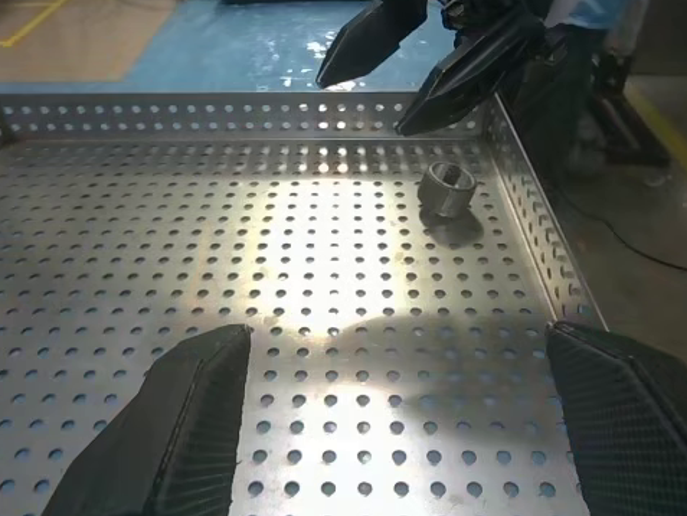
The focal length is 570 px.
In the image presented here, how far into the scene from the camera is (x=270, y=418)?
0.809 ft

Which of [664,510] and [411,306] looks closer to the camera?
[664,510]

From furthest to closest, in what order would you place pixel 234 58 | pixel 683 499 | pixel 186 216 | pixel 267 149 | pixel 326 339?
pixel 234 58 > pixel 267 149 > pixel 186 216 > pixel 326 339 > pixel 683 499

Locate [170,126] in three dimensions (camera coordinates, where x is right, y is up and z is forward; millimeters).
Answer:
(-140, 106, 457)

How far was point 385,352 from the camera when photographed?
0.277m

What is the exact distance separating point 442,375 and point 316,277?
97mm

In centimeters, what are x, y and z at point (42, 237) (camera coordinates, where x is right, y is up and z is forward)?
(-19.4, 1.3, 35.8)

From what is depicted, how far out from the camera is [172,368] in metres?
0.081

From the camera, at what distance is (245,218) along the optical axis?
37.4 centimetres

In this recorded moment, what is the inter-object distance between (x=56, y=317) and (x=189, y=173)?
0.158m

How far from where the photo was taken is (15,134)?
18.02 inches

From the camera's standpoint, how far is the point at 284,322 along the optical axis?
295mm

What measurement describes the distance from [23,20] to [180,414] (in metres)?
0.794

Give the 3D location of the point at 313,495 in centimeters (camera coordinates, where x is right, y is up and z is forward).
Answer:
(-1.2, -9.4, 21.7)

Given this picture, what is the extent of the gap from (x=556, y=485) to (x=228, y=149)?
34.1 centimetres

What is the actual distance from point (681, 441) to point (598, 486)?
0.021 m

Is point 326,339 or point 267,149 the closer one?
point 326,339

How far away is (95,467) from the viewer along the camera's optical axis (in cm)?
6.3

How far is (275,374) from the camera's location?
26.8 centimetres

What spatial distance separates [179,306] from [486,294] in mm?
168

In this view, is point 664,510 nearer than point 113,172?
Yes

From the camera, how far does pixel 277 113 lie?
45.4 cm

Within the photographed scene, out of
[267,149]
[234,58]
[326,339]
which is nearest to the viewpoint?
[326,339]
